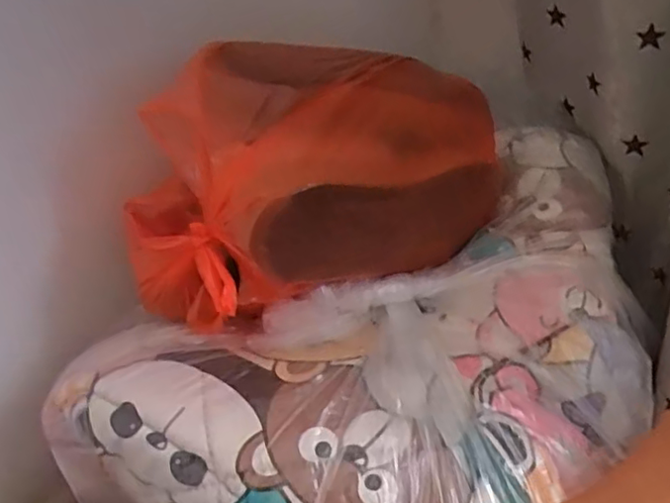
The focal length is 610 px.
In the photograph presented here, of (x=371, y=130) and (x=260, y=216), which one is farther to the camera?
(x=371, y=130)

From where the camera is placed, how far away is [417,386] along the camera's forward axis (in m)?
0.390

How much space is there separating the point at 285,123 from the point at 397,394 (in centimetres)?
18.7

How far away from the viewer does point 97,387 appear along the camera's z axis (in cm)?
40.3

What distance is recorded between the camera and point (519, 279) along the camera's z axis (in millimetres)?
437

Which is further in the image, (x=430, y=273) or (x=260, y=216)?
(x=430, y=273)

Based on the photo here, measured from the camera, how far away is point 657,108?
0.497m

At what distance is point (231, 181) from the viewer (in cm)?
38.6

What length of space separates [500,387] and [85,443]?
278 millimetres

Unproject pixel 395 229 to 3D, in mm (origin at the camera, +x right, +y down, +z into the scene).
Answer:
(41, -15, 416)

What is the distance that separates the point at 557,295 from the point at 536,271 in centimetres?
2.4

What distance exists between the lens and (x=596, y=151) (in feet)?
1.781

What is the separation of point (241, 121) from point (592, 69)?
1.024 ft

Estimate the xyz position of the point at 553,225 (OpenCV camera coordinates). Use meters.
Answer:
(0.173, -0.021, 0.484)

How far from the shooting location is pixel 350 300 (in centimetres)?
43.4

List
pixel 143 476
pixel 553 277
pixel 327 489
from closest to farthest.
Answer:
pixel 327 489
pixel 143 476
pixel 553 277

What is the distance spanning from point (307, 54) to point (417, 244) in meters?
0.159

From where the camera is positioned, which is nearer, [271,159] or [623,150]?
[271,159]

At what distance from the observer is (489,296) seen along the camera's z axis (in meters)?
0.434

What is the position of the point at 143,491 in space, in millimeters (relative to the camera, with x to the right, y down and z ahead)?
(-123, 154, 393)

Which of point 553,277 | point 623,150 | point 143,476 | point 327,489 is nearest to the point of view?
point 327,489

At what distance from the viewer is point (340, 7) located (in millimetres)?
644

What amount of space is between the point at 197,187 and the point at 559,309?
0.850ft
